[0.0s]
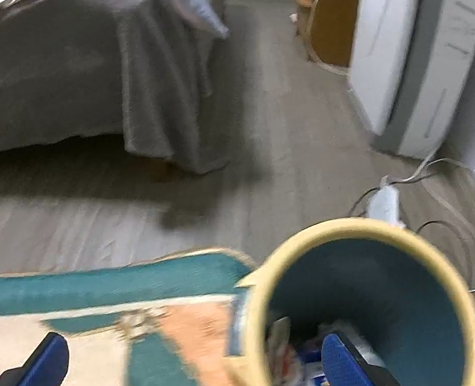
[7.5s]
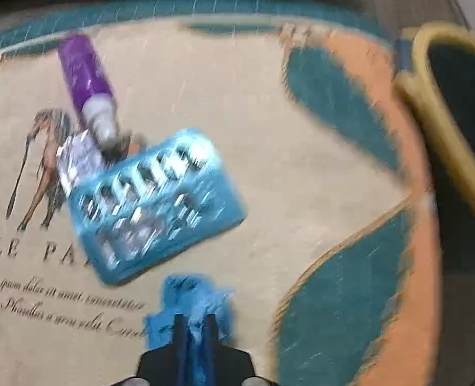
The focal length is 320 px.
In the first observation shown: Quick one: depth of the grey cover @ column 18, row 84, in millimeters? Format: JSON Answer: {"value_mm": 538}
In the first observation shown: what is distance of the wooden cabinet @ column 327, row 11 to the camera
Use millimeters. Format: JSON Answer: {"value_mm": 1150}
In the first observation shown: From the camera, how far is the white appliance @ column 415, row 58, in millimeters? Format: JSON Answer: {"value_mm": 657}
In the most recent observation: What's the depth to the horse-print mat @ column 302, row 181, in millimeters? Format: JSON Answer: {"value_mm": 196}
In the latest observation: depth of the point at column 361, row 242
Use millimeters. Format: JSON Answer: {"value_mm": 177}
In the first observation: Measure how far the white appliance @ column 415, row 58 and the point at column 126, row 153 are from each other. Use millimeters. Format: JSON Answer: {"value_mm": 807}
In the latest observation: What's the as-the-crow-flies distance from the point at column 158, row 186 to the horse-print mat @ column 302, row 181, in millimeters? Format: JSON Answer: {"value_mm": 89}
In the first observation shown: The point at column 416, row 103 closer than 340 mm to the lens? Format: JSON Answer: {"value": false}
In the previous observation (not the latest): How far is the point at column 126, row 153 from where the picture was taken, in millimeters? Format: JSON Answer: {"value_mm": 816}
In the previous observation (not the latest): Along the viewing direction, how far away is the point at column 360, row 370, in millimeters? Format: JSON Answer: {"value_mm": 80}
